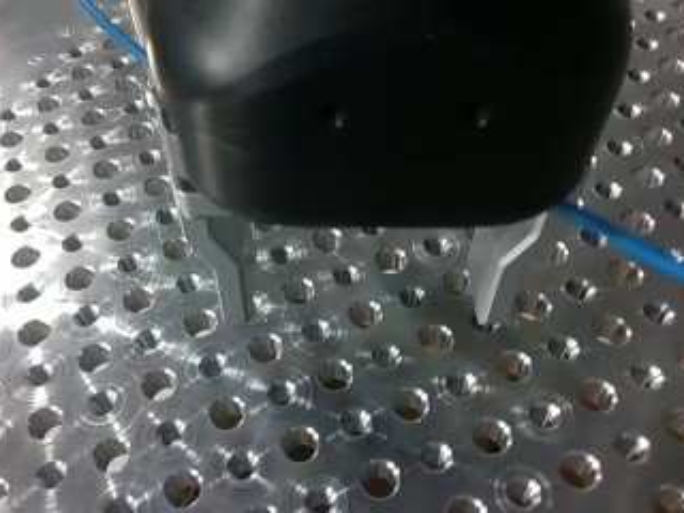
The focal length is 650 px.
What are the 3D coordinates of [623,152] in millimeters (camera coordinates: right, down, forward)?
(91, -33, 215)

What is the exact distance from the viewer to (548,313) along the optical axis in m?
0.175

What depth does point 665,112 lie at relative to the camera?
0.731 feet

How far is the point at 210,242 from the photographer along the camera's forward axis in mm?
141

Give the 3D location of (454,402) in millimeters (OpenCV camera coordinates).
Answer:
(27, 36, 159)

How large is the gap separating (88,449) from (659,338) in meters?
0.145

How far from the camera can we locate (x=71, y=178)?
0.212m

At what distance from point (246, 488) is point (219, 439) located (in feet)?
0.046

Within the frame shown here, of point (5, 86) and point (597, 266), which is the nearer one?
point (597, 266)

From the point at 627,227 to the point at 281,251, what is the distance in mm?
101

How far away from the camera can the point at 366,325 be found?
0.176m

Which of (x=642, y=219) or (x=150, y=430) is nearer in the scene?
(x=150, y=430)

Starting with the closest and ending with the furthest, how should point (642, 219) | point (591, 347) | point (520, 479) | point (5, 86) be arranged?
1. point (520, 479)
2. point (591, 347)
3. point (642, 219)
4. point (5, 86)

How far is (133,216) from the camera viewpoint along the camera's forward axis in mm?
200

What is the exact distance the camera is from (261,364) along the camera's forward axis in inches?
6.56

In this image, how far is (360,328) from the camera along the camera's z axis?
6.82 inches

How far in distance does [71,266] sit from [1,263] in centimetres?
2.2
